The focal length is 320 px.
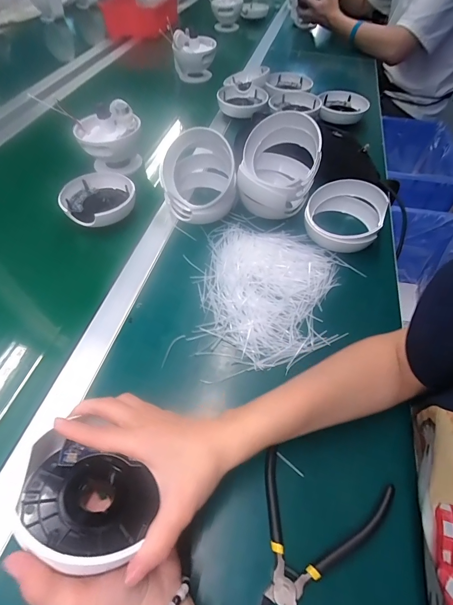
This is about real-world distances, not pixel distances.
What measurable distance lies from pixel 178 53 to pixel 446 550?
1.08 meters

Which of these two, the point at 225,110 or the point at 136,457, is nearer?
the point at 136,457

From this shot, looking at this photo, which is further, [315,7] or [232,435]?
[315,7]

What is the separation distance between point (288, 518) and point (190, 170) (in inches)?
20.55

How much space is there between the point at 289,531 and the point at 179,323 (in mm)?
246

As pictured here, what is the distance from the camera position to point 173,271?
455mm

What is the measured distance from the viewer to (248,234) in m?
0.50

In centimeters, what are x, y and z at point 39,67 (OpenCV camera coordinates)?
(-79.5, -99.9, 134.3)

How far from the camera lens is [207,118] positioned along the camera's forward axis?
105.4 centimetres

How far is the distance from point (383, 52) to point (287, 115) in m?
0.81

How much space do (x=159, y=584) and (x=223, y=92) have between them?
2.852 feet

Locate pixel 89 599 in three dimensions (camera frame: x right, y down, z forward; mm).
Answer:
(-82, 178, 190)

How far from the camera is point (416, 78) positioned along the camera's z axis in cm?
104.6

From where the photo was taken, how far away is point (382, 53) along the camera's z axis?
1.00 m

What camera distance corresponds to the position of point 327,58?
1.03m

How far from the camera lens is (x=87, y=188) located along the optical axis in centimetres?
54.0

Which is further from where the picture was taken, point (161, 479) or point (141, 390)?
point (141, 390)

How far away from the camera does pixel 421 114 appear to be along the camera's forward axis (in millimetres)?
1117

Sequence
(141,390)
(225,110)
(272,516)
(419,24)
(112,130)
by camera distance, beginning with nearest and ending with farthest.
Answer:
1. (272,516)
2. (141,390)
3. (112,130)
4. (225,110)
5. (419,24)

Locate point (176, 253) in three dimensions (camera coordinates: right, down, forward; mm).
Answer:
(-75, -73, 475)

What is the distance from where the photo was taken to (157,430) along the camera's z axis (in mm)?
249

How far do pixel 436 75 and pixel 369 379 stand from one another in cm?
121.3

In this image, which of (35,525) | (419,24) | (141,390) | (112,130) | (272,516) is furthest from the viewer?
(419,24)
